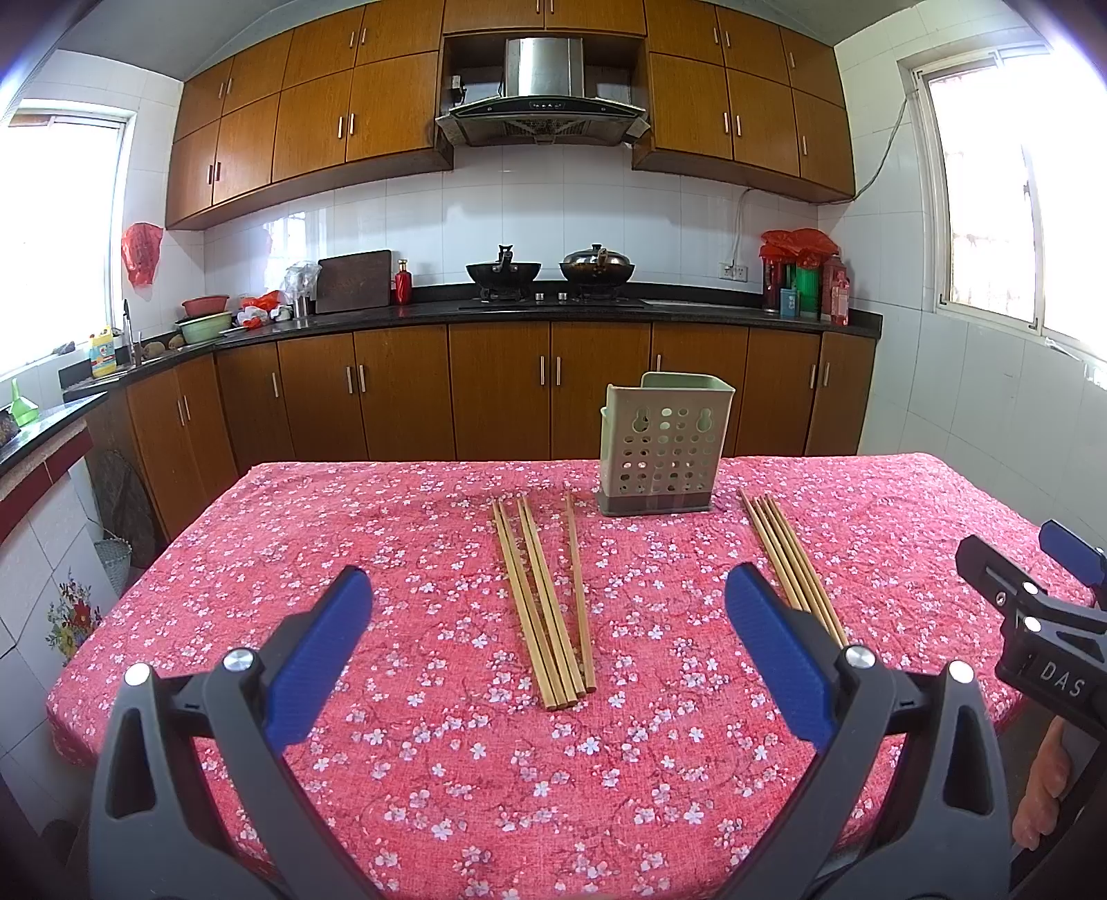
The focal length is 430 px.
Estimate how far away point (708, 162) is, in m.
1.536
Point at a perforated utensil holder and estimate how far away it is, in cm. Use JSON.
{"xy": [663, 433], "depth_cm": 42.7}
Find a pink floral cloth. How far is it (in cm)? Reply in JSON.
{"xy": [436, 763], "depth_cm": 19.3}
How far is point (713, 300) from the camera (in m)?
2.059
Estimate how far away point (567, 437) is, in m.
1.710
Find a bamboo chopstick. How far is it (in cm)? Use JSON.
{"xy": [509, 557], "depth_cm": 38.5}
